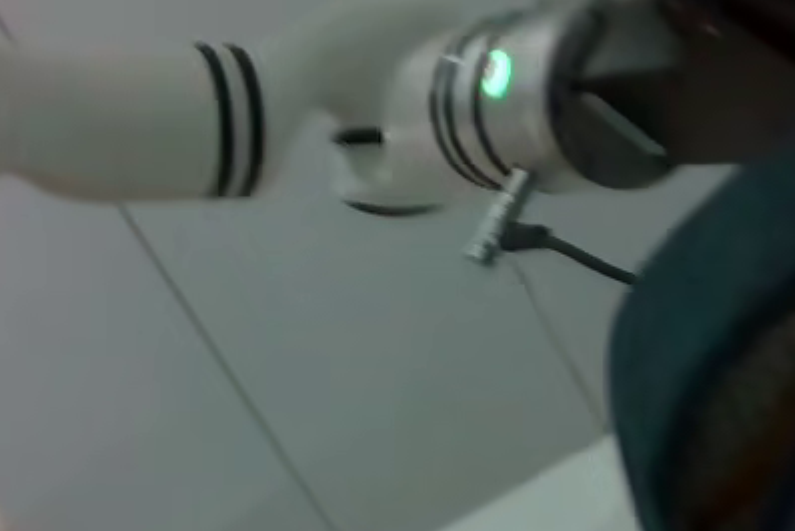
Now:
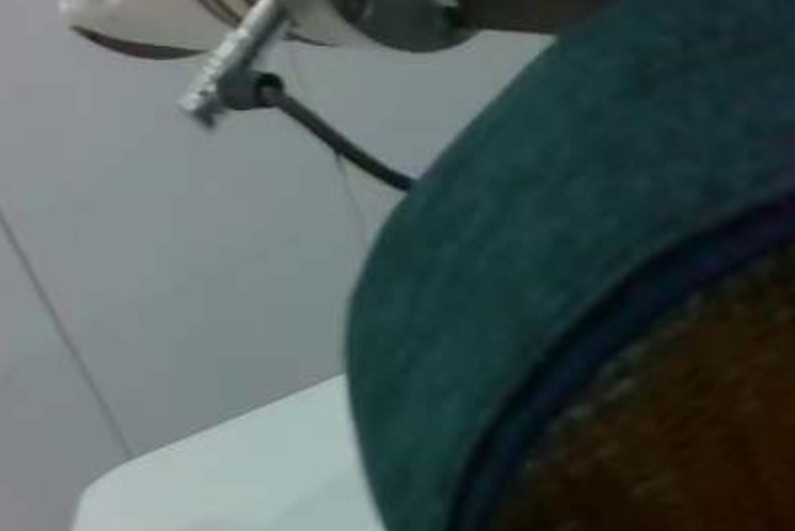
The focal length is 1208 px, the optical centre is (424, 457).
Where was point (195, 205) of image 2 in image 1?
[400, 340]
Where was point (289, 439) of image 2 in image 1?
[535, 514]
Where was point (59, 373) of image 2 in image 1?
[295, 508]
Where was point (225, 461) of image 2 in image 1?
out of view
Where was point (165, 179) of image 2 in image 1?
[372, 321]
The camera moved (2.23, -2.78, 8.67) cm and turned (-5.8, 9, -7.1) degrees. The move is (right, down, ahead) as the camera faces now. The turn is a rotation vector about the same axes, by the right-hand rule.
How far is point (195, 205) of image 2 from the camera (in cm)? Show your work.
Match in image 1: (400, 340)
Lens distortion: small
Corrected for the turn = (400, 340) rotated by (5.8, -9, 7.1) degrees = (229, 198)
Disparity in x = 229 - 195 = 34 px
Pixels from centre = 229 - 424 = -195 px
Depth = (focal length × move right - pixels from centre × move ahead) / disparity = (1208 × 2.23 - (-195) × 8.67) / 34 = (2693.84 - (-1690.65)) / 34 = 4384.49 / 34 = 129.0 cm
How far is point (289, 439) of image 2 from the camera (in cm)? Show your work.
Match in image 1: (535, 514)
Lens distortion: small
Corrected for the turn = (535, 514) rotated by (5.8, -9, 7.1) degrees = (345, 393)
Disparity in x = 345 - 289 = 56 px
Pixels from centre = 345 - 424 = -79 px
Depth = (focal length × move right - pixels from centre × move ahead) / disparity = (1208 × 2.23 - (-79) × 8.67) / 56 = (2693.84 - (-684.93)) / 56 = 3378.77 / 56 = 60.3 cm
